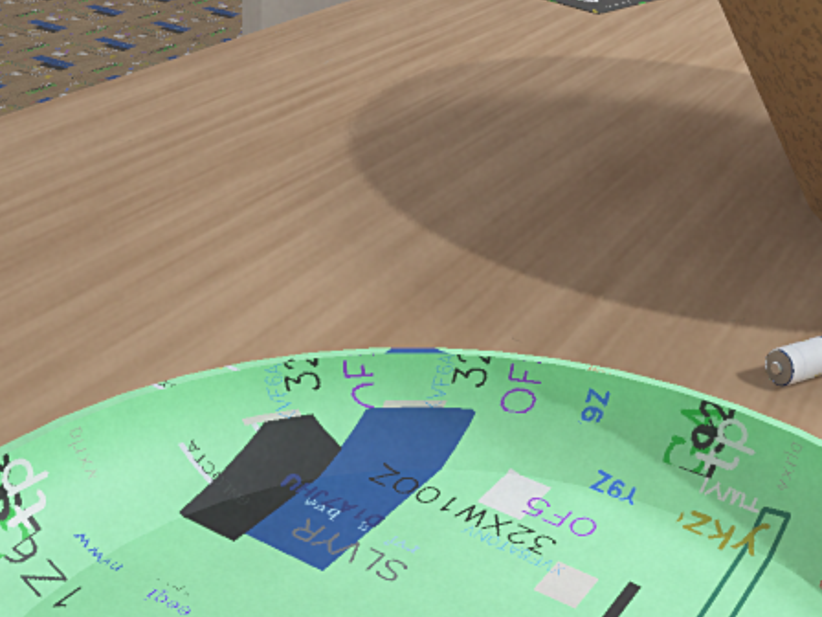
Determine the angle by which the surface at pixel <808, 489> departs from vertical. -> 31°
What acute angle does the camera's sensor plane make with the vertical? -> 27°
